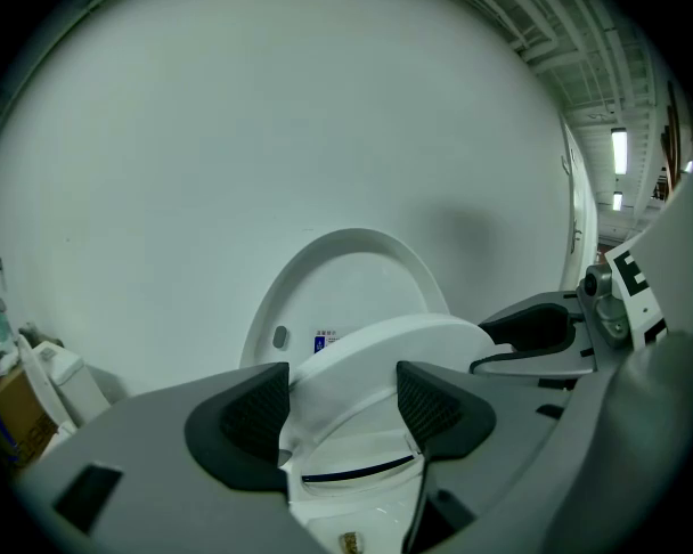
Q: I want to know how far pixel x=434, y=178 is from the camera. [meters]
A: 0.349 m or so.
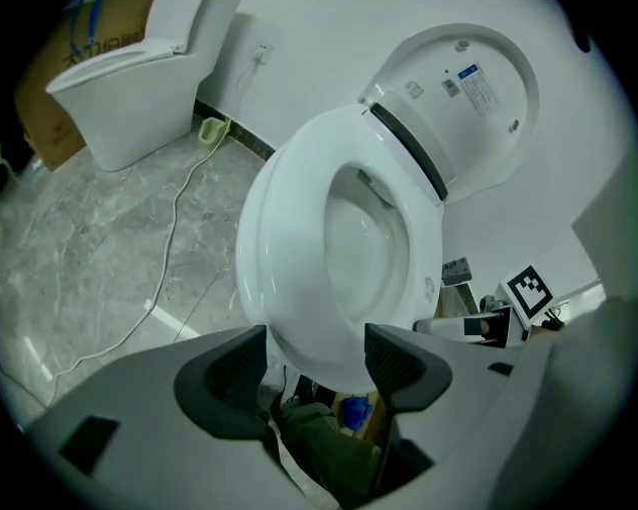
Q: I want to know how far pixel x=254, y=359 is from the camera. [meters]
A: 0.071 m or so.
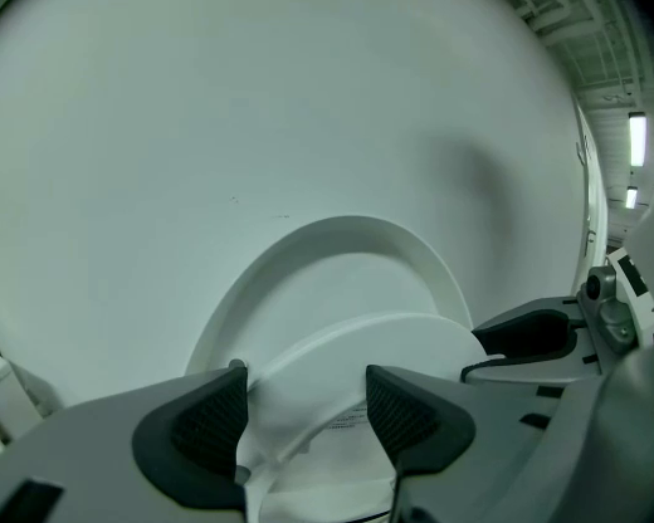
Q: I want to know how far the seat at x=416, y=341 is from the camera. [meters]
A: 0.102 m or so.
